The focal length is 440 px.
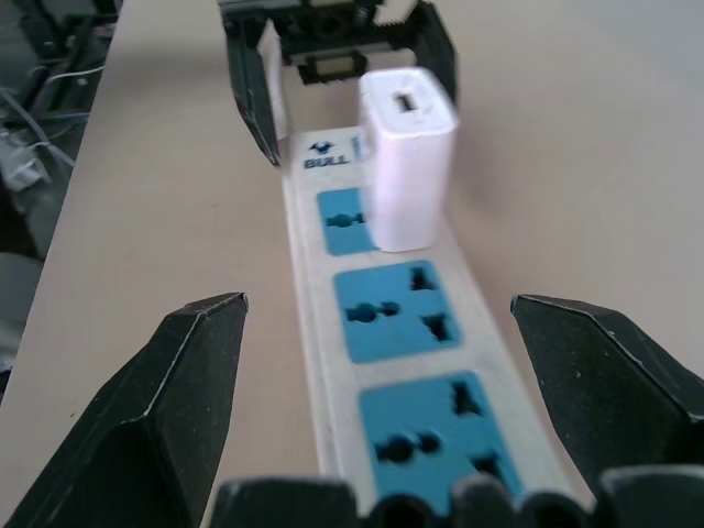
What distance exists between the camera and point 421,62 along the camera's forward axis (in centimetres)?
21.0

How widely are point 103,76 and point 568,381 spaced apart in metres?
0.348

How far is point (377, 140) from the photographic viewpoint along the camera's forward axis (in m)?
0.132

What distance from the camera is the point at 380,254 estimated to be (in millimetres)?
157

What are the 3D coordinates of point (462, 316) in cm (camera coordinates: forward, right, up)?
(14.2, 3.8, -1.8)

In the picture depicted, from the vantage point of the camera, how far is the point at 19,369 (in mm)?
161

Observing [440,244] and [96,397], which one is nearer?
[96,397]

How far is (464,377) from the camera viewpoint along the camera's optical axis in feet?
0.418

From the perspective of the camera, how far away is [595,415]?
7.4 centimetres

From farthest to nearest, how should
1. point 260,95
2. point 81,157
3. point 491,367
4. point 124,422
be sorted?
1. point 81,157
2. point 260,95
3. point 491,367
4. point 124,422

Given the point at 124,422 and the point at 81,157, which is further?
the point at 81,157

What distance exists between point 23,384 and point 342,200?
0.135 meters

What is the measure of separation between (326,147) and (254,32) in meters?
0.060

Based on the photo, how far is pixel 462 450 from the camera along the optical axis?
0.376 feet

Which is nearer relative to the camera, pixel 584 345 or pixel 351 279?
pixel 584 345

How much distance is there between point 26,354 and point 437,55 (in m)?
0.215

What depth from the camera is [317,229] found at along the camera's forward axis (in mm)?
164

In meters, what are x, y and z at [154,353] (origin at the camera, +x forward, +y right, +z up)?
(0.067, -0.030, -0.014)

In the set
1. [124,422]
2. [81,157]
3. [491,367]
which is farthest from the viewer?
[81,157]

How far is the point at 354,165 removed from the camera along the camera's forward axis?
0.186m

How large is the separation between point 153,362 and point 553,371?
74 mm

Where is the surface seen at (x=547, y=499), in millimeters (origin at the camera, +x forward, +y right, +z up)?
(51, 24, -28)
